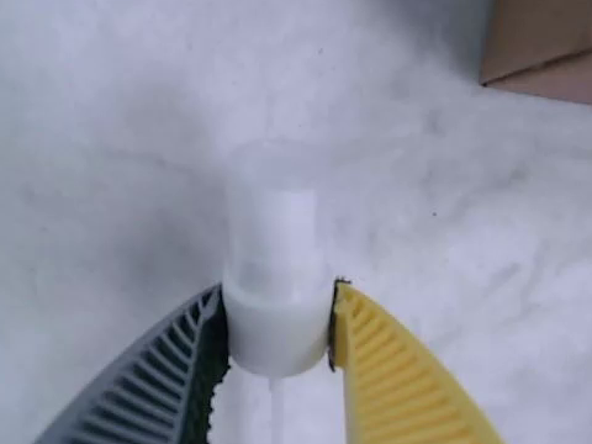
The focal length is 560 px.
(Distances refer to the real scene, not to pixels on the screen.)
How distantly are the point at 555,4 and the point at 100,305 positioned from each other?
0.122m

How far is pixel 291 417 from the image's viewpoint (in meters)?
0.148

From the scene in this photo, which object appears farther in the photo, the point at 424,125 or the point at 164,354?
the point at 424,125

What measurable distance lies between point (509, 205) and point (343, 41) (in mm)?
61

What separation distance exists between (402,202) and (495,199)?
0.025 meters

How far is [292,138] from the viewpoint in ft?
0.466

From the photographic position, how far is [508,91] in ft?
0.472

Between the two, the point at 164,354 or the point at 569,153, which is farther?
the point at 569,153

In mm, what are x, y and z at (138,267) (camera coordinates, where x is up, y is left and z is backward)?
(-11, 40, -142)

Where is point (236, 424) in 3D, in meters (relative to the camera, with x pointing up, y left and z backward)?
(-0.053, 0.016, -0.147)

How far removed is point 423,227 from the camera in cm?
14.6

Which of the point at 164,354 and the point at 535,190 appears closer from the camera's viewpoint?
the point at 164,354

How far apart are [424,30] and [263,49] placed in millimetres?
41

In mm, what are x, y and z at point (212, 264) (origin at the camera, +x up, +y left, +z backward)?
(-11, 21, -143)

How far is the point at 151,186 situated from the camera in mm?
140

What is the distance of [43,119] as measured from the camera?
0.137 meters

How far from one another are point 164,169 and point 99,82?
0.026 metres

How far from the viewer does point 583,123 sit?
147 mm

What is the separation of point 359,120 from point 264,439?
8.7 cm

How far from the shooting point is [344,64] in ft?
0.463

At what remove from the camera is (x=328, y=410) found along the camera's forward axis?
14.9 centimetres
